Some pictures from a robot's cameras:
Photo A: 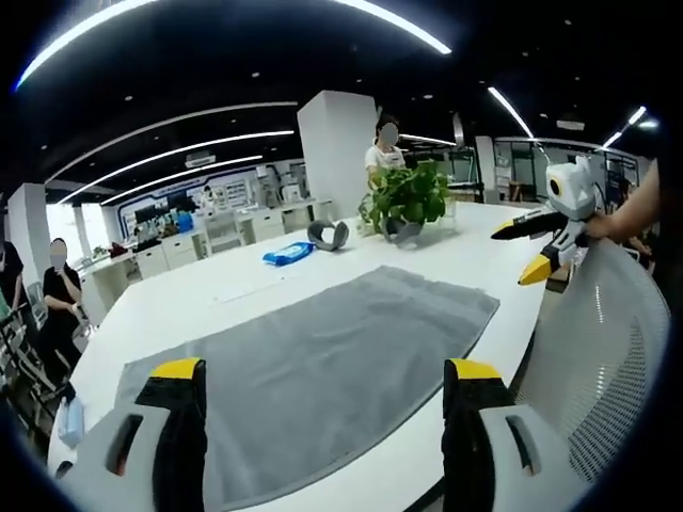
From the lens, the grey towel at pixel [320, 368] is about 0.29m away.
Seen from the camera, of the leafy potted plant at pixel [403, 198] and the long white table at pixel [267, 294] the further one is the leafy potted plant.
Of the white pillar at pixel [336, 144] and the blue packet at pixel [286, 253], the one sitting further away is the white pillar.
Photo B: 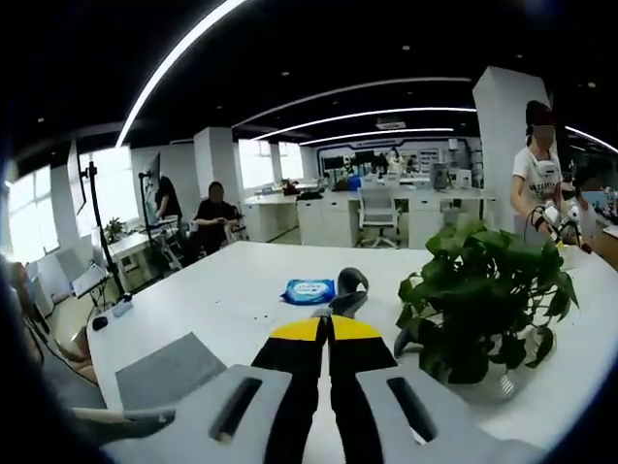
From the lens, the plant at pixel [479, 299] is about 0.19m away.
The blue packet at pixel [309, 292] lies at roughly 0.65m from the camera.
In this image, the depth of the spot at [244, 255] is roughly 1.10m.
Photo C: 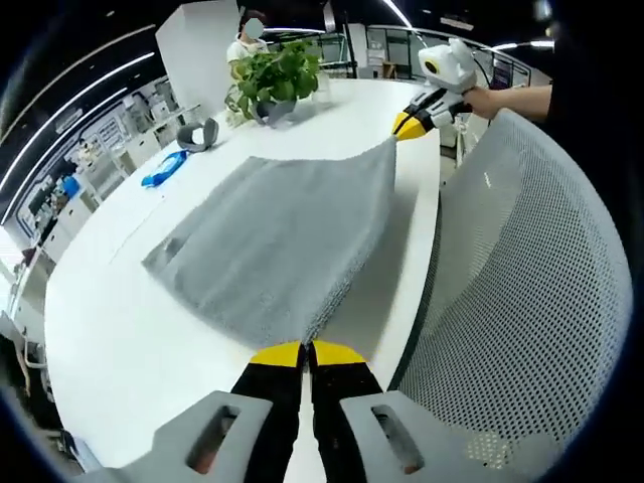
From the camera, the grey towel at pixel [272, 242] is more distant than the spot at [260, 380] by 0.21m.
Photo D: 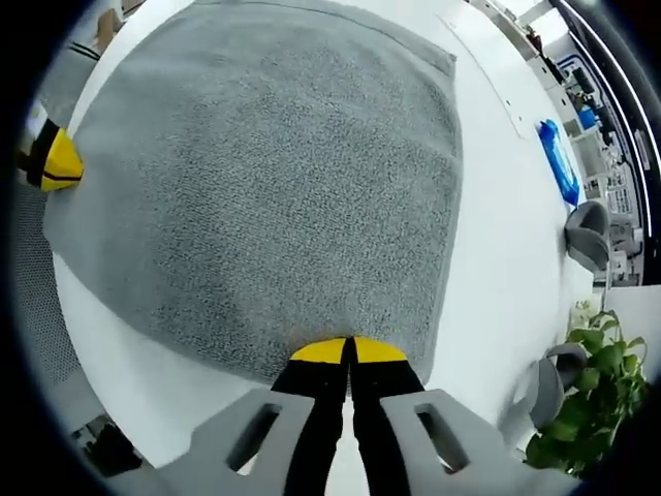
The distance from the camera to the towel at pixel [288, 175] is 0.12m.
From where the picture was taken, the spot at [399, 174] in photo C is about 0.36m away.
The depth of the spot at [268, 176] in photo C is 0.38m.
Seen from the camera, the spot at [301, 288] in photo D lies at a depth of 0.12m.
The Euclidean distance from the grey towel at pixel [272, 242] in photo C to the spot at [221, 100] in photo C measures 3.28m.
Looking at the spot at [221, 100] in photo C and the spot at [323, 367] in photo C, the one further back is the spot at [221, 100] in photo C.
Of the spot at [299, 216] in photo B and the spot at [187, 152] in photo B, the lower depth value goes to the spot at [299, 216] in photo B.
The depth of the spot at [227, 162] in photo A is 5.41m.
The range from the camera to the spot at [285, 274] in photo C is 0.25m.
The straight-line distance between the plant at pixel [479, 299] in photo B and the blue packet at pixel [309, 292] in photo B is 0.52m.
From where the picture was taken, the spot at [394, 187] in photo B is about 2.44m away.
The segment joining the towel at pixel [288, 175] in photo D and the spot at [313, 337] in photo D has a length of 0.09m.
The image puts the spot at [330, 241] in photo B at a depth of 2.93m.
